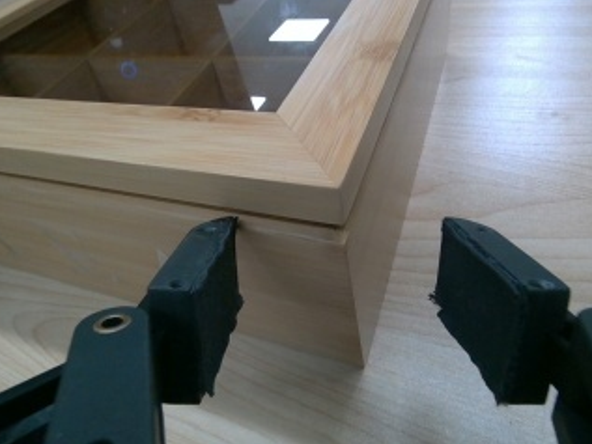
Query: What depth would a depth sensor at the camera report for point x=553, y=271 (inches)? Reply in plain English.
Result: I'd say 6.2 inches.
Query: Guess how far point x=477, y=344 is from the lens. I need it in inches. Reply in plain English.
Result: It's 3.2 inches away.
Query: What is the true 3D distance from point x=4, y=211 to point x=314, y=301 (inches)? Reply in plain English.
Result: Roughly 5.4 inches.
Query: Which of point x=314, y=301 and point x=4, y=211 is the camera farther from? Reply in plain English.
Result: The farther one is point x=4, y=211.
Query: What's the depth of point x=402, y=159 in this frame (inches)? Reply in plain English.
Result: Point x=402, y=159 sits about 6.4 inches away.
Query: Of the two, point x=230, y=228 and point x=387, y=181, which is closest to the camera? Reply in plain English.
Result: Point x=230, y=228, I think.
